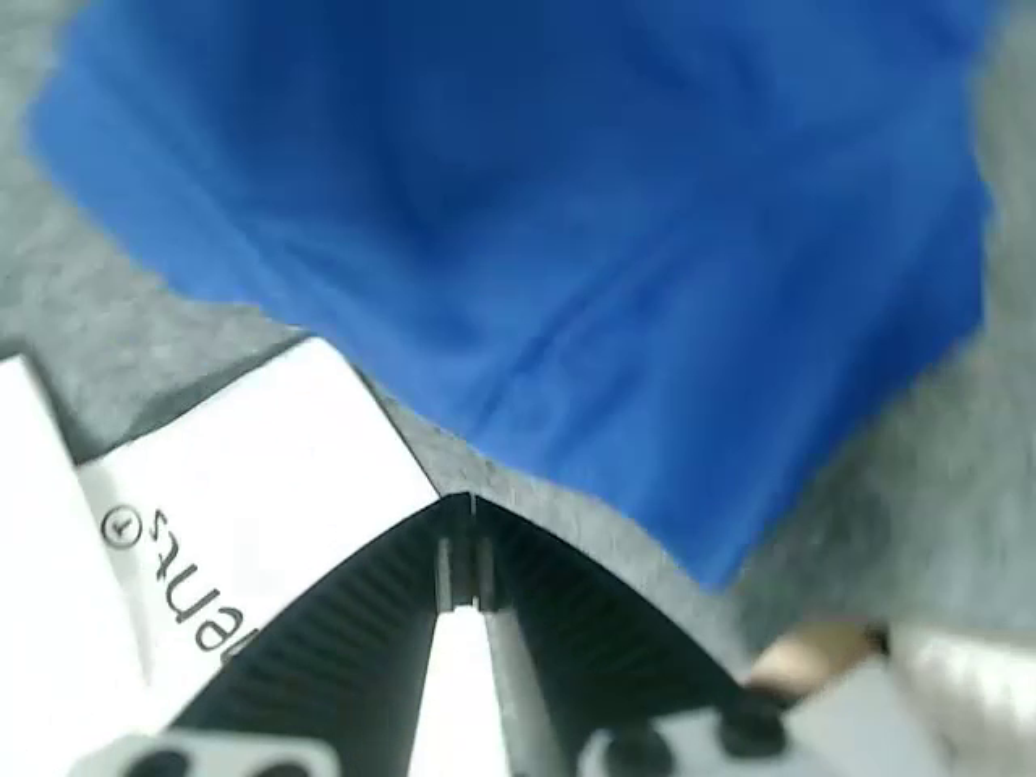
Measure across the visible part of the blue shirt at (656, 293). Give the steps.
Physical span ≈ 19.9 cm
Endpoints: (186, 293), (981, 293)
Span in the image = 981 - 186 = 795 px
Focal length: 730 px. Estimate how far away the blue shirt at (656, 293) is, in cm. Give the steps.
Distance from the camera = focal length · physical span / span in the image = 730 · 19.9 / 795 = 18.3 cm
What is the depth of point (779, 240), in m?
0.179
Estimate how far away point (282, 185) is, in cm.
16.9
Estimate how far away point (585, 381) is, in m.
0.189
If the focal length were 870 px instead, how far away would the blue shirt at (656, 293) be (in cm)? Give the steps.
Distance from the camera = focal length · physical span / span in the image = 870 · 19.9 / 795 = 21.8 cm
